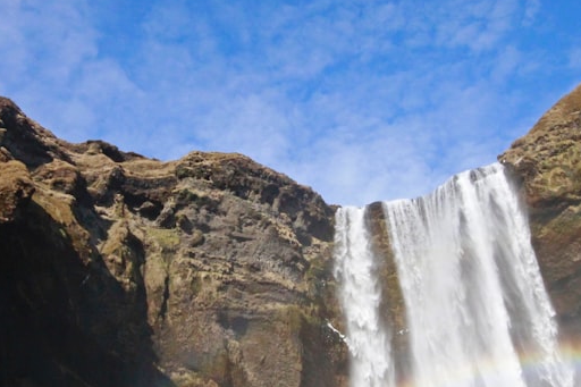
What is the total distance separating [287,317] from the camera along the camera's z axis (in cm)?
3319

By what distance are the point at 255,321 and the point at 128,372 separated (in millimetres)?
6884

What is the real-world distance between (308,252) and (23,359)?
60.8 ft

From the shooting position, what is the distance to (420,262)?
38414 mm

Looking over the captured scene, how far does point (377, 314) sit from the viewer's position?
38.1 meters

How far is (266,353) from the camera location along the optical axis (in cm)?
3194

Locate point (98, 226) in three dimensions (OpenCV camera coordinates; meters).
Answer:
(-9.83, 1.67, 32.88)

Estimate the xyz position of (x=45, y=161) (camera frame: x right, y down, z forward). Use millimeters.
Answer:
(-13711, -1787, 35841)

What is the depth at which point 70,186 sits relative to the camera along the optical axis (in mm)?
32594

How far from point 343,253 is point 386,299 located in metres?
3.91

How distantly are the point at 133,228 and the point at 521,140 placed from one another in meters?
22.3

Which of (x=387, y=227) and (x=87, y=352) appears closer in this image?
(x=87, y=352)

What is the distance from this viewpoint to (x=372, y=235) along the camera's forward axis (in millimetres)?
40565

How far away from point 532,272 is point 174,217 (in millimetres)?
19640

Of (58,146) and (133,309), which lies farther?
(58,146)

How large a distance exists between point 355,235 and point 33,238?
850 inches

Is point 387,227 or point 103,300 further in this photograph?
point 387,227

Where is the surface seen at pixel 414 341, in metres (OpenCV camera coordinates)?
(7.03, 8.35, 37.39)

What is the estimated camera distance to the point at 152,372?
29.9 meters

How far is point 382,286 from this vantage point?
127 ft

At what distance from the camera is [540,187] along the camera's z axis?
113ft
